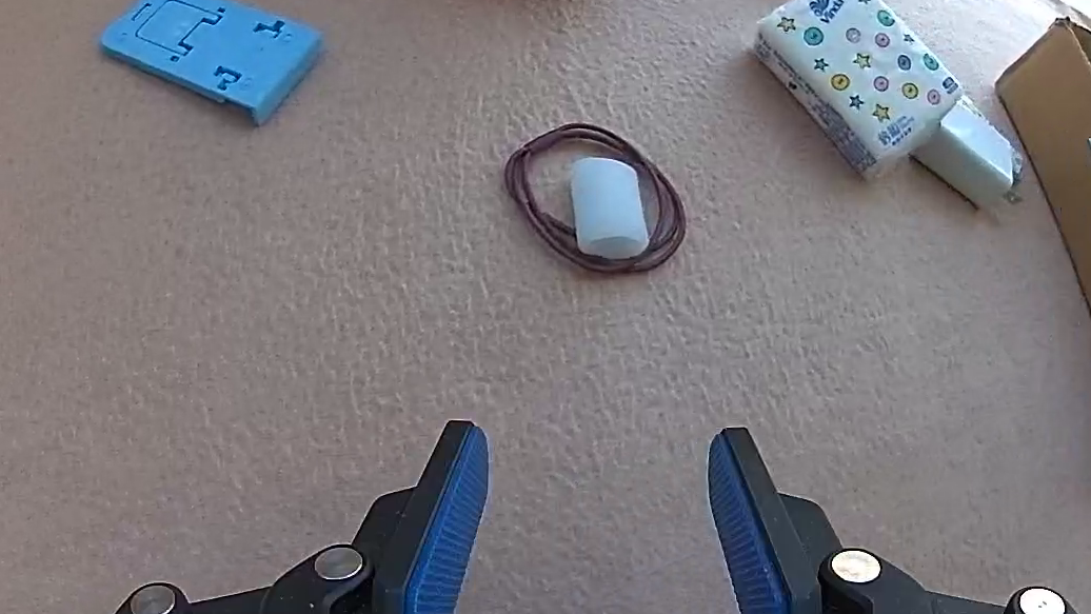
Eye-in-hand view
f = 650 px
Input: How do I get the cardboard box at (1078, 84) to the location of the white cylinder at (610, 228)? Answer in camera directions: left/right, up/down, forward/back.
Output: left: 24.8 cm, down: 8.5 cm, back: 8.2 cm
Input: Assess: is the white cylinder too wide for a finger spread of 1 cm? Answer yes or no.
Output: yes
